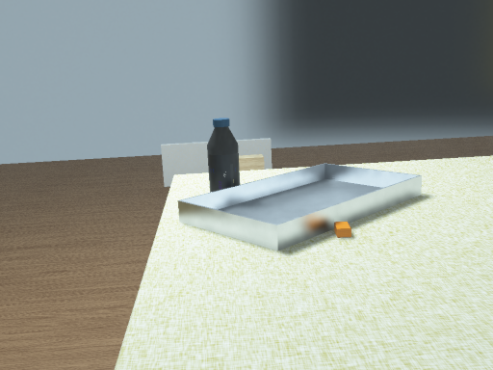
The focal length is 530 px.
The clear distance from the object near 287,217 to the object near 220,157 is 1.4cm.
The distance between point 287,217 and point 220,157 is 17.5cm.
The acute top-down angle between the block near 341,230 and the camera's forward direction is 3 deg.
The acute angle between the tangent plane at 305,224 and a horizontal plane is 90 deg.
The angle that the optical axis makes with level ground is 13 deg.
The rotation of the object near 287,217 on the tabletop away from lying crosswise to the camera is 44 deg.
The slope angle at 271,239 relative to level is 90 deg.
